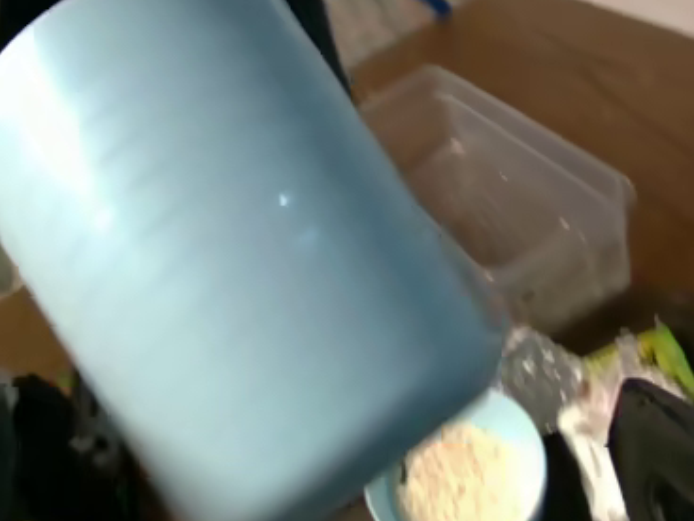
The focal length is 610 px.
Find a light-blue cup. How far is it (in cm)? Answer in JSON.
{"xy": [276, 325], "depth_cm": 8.7}
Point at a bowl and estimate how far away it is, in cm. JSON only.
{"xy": [495, 412], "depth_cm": 41.6}
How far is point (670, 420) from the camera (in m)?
0.079
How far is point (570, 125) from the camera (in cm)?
66.2
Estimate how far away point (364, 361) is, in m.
0.087
